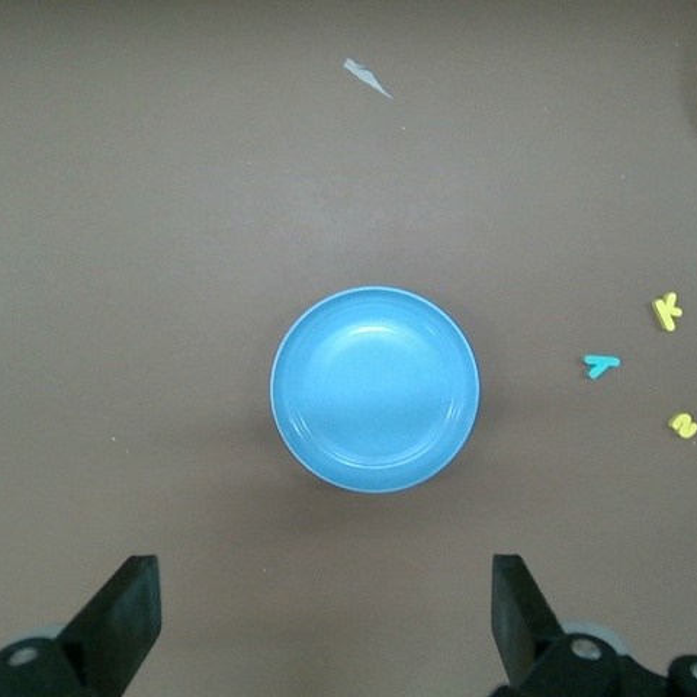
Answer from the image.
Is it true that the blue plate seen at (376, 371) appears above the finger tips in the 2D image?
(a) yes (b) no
a

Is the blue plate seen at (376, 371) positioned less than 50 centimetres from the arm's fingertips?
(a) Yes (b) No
a

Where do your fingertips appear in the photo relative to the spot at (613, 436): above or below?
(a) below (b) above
a

